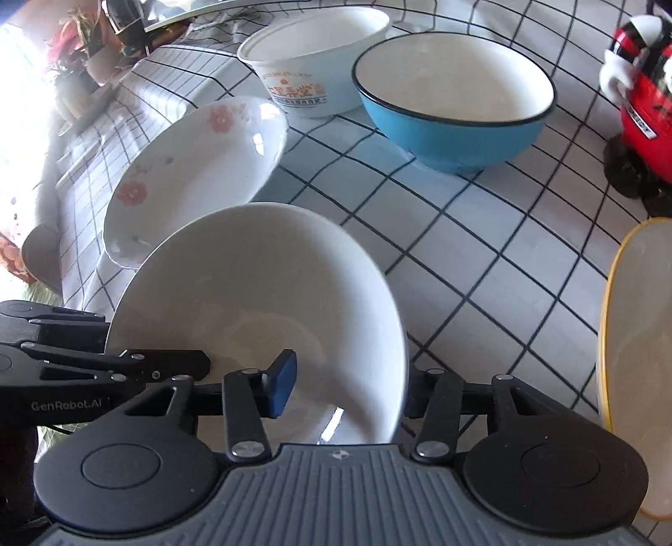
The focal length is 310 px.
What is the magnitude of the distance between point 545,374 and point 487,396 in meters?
0.101

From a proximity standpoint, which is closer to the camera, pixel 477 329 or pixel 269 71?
pixel 477 329

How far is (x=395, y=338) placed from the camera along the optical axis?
0.347ft

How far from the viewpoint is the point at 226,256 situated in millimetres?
151

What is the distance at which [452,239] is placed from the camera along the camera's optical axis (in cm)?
19.2

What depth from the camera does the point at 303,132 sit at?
10.24 inches

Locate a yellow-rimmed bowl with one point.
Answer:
(638, 357)

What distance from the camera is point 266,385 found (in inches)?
3.81

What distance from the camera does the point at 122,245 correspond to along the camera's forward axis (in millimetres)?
216

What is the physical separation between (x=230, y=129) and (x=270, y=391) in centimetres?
26.3

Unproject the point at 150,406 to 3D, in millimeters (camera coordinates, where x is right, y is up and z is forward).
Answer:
(-51, -33, 69)

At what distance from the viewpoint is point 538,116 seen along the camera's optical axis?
13.2 cm

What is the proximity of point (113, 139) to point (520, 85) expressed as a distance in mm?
567

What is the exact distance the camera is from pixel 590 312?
0.501 feet

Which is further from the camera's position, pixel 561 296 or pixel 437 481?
pixel 561 296

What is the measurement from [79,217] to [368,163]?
0.399 metres

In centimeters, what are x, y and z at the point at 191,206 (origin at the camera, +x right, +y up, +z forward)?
(-13.1, 6.8, 24.6)

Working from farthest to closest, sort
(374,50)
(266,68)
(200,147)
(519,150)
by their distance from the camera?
(200,147), (266,68), (374,50), (519,150)
